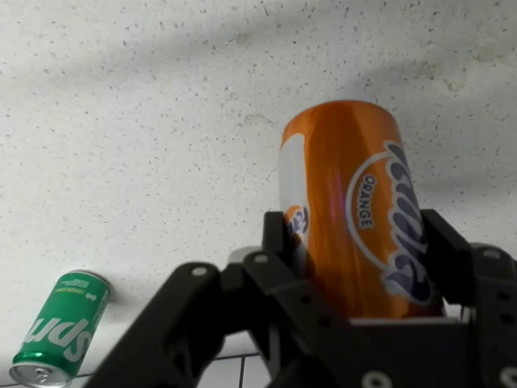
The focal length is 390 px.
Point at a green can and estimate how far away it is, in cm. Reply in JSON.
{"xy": [48, 360], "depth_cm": 34.0}
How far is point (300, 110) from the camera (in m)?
0.291
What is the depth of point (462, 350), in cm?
8.9
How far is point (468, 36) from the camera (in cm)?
25.4
